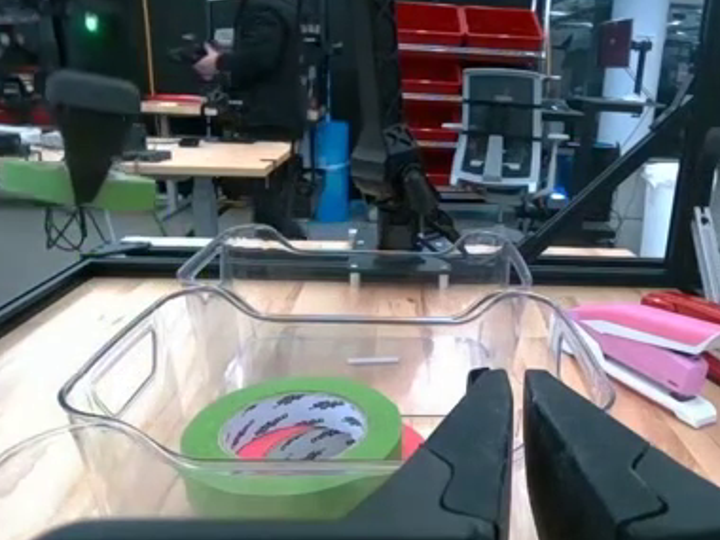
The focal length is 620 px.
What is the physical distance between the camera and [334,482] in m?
0.29

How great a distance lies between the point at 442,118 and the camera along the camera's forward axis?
3.45 metres

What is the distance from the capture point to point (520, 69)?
3.40 metres

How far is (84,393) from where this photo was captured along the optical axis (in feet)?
0.99

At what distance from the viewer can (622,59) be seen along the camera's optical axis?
11.517 feet

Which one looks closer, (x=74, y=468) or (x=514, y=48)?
(x=74, y=468)

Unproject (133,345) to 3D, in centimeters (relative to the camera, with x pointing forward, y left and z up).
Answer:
(37.2, 12.6, -4.4)

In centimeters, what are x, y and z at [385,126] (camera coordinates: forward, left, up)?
(68.9, -3.1, 15.8)

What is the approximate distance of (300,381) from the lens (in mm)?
412

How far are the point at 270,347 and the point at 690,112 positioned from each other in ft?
1.82

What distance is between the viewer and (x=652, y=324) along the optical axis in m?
0.47

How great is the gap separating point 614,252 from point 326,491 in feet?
2.18

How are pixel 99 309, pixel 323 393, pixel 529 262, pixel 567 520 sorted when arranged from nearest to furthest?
pixel 567 520
pixel 323 393
pixel 99 309
pixel 529 262

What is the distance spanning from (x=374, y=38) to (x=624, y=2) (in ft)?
11.28

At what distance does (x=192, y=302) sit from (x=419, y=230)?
366mm

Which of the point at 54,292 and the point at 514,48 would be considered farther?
the point at 514,48

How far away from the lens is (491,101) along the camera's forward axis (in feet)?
11.15

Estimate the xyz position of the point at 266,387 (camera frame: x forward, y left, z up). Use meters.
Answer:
(0.405, 0.058, -0.076)

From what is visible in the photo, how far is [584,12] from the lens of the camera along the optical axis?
3.47 meters

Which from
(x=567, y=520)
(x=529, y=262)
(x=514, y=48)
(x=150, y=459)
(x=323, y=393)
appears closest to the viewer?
(x=567, y=520)

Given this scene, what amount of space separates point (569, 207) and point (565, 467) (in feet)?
2.38

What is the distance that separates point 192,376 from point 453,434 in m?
0.40

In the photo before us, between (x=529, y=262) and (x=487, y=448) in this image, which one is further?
(x=529, y=262)
